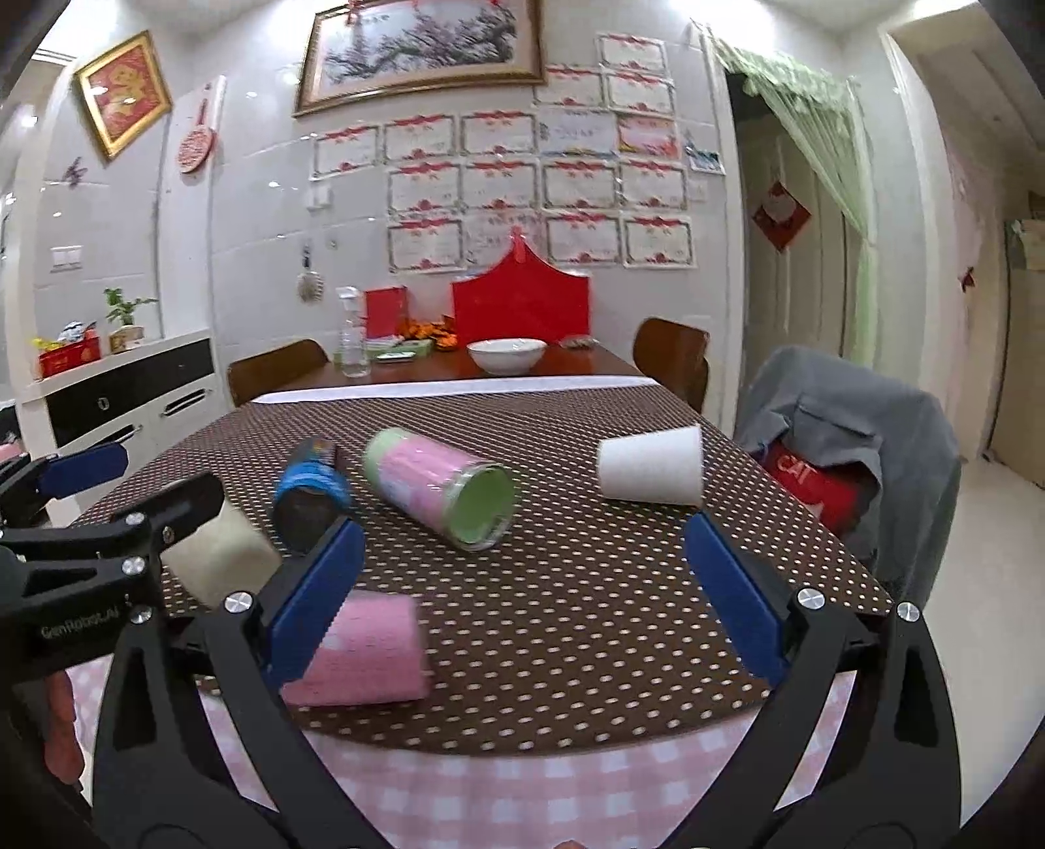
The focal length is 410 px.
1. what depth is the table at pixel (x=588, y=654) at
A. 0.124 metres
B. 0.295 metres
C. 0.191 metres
C. 0.191 metres
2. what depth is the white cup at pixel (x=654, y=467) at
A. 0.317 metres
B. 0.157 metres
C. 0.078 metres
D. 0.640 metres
A. 0.317 metres
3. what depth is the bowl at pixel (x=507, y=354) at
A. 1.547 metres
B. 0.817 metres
B. 0.817 metres
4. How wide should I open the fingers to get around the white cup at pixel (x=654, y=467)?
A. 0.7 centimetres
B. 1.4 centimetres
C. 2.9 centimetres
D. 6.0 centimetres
D. 6.0 centimetres
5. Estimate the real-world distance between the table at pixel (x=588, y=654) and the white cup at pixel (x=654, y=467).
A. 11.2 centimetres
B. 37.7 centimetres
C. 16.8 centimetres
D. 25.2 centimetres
C. 16.8 centimetres
